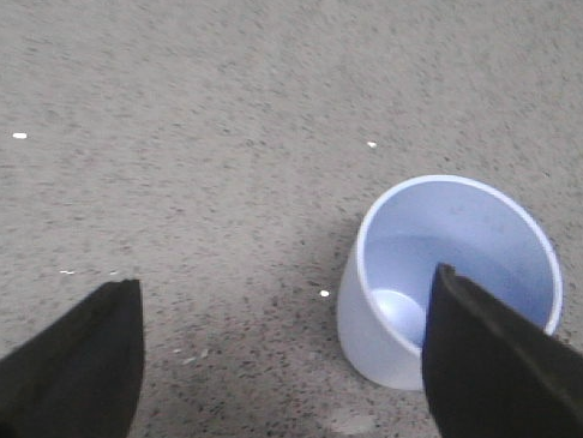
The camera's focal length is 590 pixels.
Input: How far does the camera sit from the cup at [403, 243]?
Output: Looks like 29.1 cm.
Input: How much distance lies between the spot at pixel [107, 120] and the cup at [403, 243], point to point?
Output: Best guess: 19.5 cm.
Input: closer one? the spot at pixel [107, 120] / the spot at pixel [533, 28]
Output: Pretty sure it's the spot at pixel [107, 120].
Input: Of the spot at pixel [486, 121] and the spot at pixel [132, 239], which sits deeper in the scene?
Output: My answer is the spot at pixel [486, 121].
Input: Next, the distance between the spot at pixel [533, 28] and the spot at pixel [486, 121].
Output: Looks like 10.1 cm.
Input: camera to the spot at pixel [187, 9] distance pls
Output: The spot at pixel [187, 9] sits about 40.5 cm away.
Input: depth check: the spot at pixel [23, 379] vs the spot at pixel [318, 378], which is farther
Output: I think the spot at pixel [318, 378].
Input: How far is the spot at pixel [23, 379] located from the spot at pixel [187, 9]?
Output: 37.0 cm
